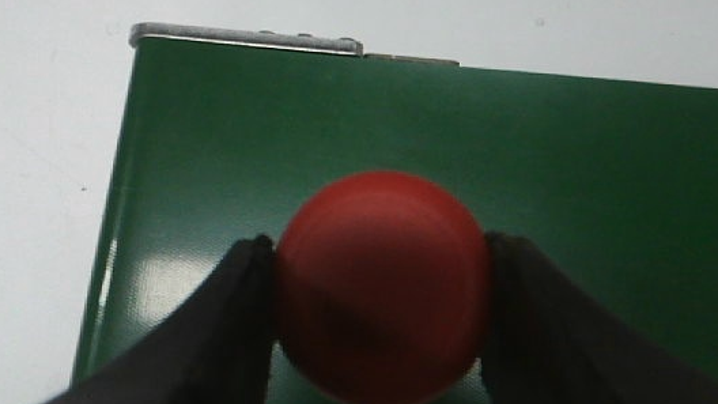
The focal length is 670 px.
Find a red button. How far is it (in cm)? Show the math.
Location: (382, 275)
Edge pixels: (278, 291), (488, 291)
Span in pixels = 488 − 278 = 210 px
True span ≈ 3.4 cm
Distance = focal length × true span ÷ span in pixels = 670 × 3.4 ÷ 210 = 10.8 cm
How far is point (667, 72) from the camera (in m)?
0.301
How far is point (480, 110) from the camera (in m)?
0.225
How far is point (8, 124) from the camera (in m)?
0.291
